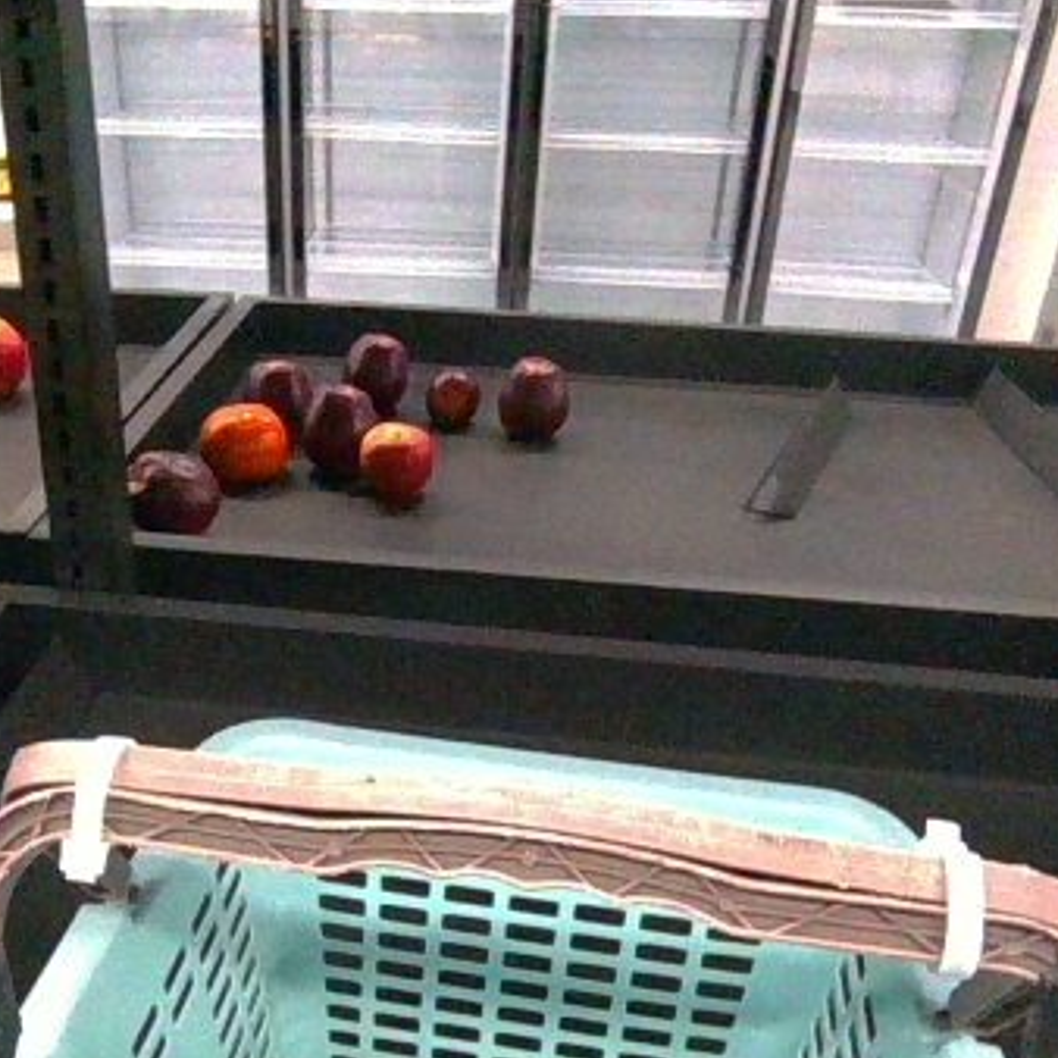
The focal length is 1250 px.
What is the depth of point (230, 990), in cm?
51.7
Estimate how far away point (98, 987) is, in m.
0.414
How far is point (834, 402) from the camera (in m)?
1.429
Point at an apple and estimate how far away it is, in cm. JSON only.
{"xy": [395, 455], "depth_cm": 120.2}
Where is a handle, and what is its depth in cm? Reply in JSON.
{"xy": [752, 881], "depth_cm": 28.0}
